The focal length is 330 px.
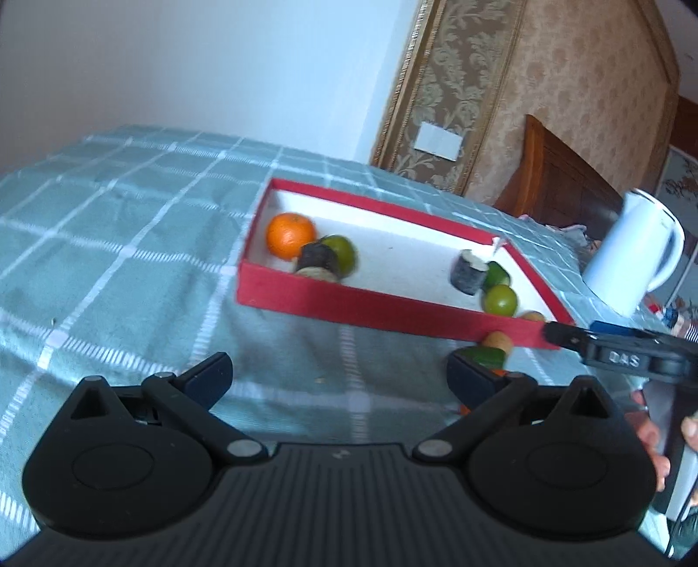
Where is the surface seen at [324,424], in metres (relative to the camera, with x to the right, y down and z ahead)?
(-0.008, 0.076, 0.154)

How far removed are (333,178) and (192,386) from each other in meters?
0.48

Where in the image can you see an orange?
[291, 236]

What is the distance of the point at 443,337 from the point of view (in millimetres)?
241

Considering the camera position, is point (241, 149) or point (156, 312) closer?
point (156, 312)

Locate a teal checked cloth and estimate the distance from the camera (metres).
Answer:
(109, 244), 0.219 metres

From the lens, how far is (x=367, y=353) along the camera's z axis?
20.9cm

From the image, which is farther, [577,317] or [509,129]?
[509,129]

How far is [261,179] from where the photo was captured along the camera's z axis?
1.427ft

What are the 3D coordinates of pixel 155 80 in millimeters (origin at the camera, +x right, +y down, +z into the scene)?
(-486, -513, 639)

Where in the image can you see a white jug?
(633, 257)

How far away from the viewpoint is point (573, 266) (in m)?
0.59

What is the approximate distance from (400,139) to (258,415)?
2.941 ft

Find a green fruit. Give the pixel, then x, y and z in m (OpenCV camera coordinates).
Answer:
(343, 253), at (0.002, -0.017, 0.253)

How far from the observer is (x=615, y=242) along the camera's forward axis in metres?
0.46

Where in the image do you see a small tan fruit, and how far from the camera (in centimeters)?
(500, 340), 22.4 centimeters

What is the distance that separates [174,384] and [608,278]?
0.68 metres

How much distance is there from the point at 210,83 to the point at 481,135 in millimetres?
868

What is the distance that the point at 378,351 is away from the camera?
213mm

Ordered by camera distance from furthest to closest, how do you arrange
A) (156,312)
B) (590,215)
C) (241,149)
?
(590,215)
(241,149)
(156,312)

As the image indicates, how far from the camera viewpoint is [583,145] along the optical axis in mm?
1249

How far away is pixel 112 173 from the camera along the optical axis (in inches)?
12.79
